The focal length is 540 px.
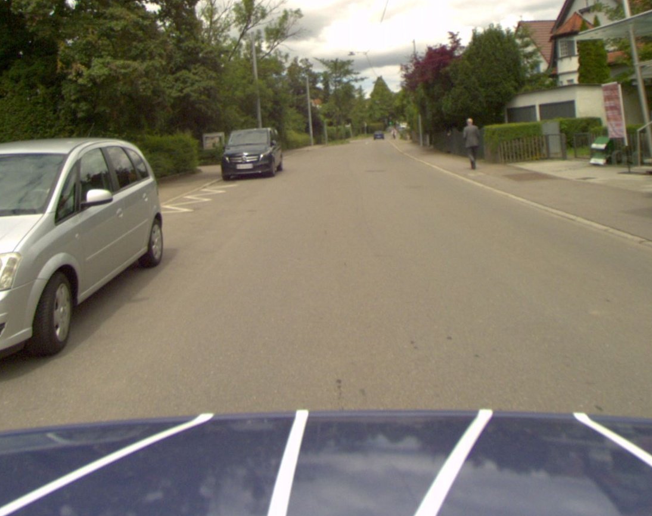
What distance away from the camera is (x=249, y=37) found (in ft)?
133

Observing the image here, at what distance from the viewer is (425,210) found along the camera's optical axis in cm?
1110

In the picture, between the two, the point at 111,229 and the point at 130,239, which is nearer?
the point at 111,229

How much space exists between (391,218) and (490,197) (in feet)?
12.2

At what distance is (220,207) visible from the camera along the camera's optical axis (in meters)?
12.8

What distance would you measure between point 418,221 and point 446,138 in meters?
21.5

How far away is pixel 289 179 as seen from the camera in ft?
61.8

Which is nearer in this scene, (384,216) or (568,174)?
(384,216)

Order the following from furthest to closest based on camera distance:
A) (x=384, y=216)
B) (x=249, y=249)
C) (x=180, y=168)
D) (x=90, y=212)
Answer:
(x=180, y=168)
(x=384, y=216)
(x=249, y=249)
(x=90, y=212)

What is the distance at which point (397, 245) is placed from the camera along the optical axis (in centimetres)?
811

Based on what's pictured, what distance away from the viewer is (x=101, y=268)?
496 centimetres

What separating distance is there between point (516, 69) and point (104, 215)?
996 inches

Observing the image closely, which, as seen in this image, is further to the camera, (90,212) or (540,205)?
(540,205)

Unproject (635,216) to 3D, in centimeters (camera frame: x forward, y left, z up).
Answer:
(917, -504, 73)

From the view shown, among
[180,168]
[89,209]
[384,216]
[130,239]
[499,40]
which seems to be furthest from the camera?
[499,40]

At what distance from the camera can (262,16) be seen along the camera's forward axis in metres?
37.0

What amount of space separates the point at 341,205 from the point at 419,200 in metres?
1.85

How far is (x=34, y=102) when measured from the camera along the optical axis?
15683 millimetres

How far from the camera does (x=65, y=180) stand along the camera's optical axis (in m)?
4.56

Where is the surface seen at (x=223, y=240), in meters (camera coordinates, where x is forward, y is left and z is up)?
(8.86, 1.68, 0.32)

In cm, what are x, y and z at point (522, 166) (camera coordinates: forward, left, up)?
(1825, -653, 311)

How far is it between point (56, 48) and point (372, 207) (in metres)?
12.6

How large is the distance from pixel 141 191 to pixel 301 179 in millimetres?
12574
